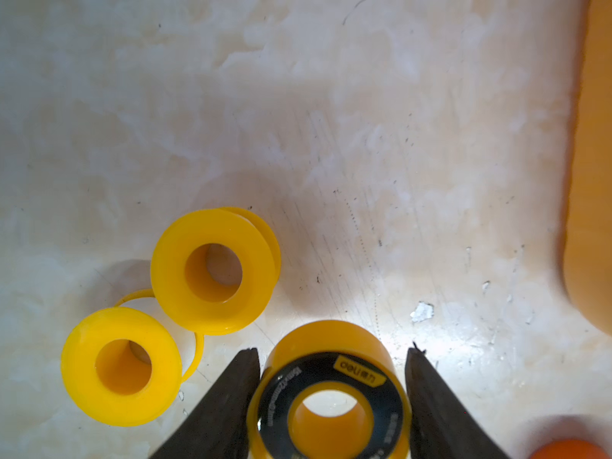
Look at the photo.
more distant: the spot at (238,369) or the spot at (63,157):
The spot at (63,157)
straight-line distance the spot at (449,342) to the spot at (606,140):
12.4 centimetres
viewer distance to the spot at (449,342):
14.7 centimetres
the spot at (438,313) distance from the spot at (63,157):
22.1 centimetres
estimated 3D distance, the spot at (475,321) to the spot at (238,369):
13.5 centimetres
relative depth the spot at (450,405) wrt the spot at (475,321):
-7.9 centimetres
